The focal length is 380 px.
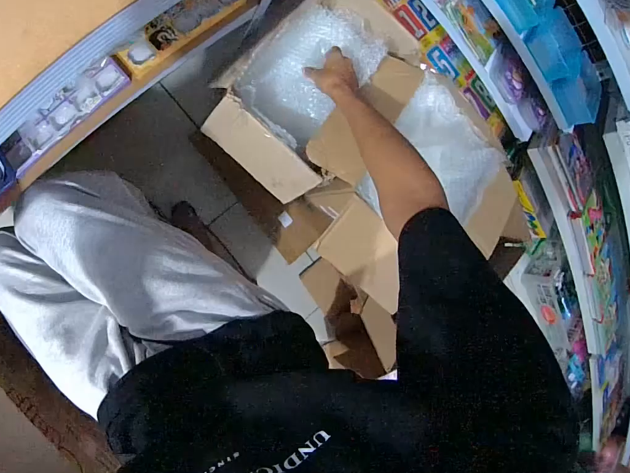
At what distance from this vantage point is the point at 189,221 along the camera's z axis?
3.189 ft

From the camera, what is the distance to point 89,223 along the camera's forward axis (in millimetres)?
407

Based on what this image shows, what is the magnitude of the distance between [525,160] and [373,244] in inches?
31.61

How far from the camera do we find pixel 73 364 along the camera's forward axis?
0.40m

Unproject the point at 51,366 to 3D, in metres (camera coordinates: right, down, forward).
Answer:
(-0.344, 0.194, 0.406)

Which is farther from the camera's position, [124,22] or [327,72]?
[327,72]

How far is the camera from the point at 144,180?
905 mm

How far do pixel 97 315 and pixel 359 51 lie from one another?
1.979 ft

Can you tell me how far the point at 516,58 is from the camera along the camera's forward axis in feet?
2.59

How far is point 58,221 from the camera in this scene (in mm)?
392

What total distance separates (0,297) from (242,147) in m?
0.44

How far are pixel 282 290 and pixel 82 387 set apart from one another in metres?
0.72

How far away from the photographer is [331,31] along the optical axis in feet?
2.14

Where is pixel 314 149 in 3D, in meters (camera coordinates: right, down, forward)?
(0.002, -0.139, 0.605)

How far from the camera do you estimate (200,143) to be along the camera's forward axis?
97.0cm

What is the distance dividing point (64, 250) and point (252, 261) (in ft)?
2.20

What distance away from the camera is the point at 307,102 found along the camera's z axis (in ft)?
2.11

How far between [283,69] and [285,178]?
0.20 meters

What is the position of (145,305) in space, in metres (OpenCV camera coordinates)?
(-0.195, 0.085, 0.410)
